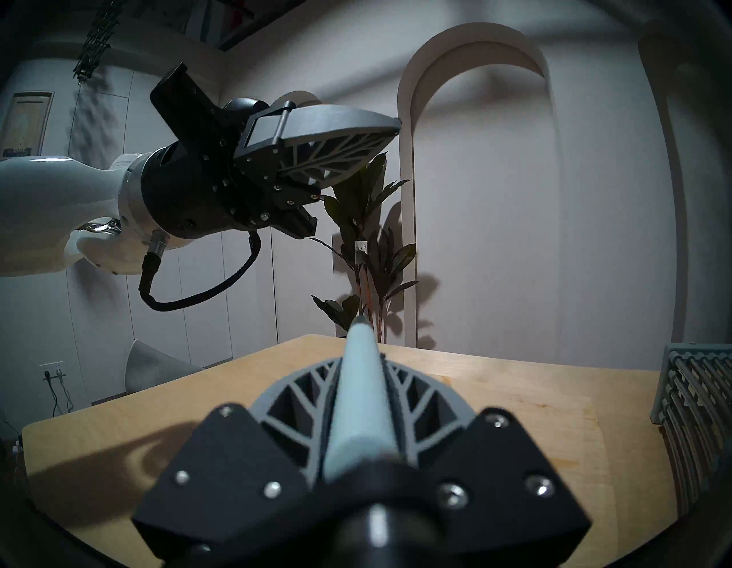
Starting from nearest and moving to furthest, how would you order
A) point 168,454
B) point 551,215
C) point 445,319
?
point 168,454, point 551,215, point 445,319

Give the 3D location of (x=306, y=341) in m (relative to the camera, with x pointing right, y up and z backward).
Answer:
(-0.131, -0.132, -0.646)

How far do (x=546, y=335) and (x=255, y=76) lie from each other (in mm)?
2802

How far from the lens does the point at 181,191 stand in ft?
0.537

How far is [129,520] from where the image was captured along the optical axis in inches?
6.04

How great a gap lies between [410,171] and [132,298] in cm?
211.0

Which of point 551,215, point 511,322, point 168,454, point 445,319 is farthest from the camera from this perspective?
point 445,319

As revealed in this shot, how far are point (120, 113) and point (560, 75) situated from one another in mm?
2736

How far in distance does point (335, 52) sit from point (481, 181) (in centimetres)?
129.6

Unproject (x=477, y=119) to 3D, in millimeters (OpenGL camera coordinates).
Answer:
(645, 927, -1454)

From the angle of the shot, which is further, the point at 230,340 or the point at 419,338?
the point at 230,340

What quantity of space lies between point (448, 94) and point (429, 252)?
3.119 feet

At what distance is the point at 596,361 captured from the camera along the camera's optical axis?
1105 mm

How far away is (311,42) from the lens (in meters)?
1.755

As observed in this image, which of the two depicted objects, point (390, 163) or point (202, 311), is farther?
point (202, 311)

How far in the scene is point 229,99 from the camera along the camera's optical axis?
7.336 feet

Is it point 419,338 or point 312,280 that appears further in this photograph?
point 312,280

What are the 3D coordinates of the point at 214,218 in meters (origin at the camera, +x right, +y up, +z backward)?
(-0.098, 0.044, -0.177)

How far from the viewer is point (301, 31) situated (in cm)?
179.3

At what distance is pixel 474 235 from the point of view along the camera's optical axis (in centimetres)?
153.4

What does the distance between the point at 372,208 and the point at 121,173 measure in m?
1.323

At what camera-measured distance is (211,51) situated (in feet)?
6.928

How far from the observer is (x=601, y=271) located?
42.27 inches
